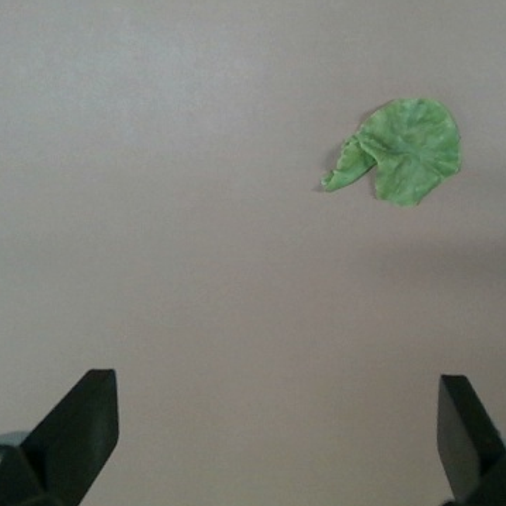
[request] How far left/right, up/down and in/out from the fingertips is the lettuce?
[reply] 10.6 centimeters to the right, 7.1 centimeters up and 41.8 centimeters forward in the hand's frame.
